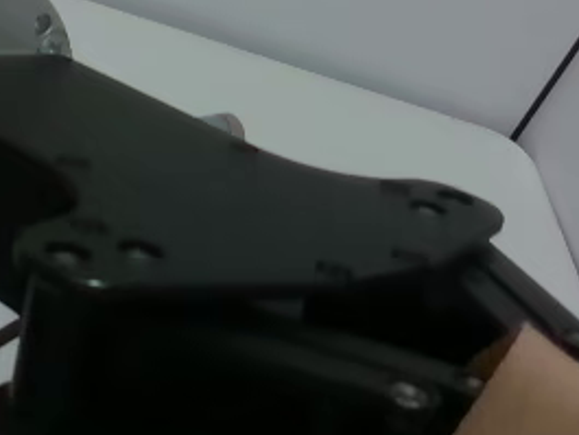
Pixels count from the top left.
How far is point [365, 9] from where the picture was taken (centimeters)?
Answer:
76.8 centimeters.
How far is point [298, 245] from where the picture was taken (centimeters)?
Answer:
16.6 centimeters.
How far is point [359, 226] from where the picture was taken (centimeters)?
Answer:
17.9 centimeters.
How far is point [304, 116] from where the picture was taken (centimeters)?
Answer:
73.9 centimeters.
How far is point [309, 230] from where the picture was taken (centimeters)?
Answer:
17.3 centimeters.
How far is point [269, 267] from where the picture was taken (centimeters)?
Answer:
15.7 centimeters.
